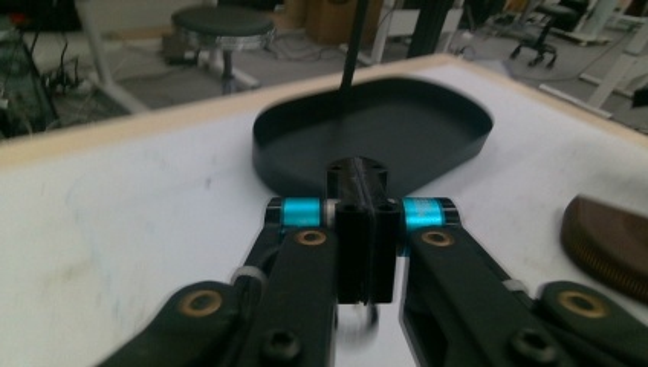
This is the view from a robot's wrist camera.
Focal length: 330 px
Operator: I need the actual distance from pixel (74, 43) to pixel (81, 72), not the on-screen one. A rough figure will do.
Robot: Around 42 cm
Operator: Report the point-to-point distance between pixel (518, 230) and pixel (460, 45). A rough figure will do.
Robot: Around 324 cm
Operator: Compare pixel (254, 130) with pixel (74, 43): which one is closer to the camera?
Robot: Pixel (254, 130)
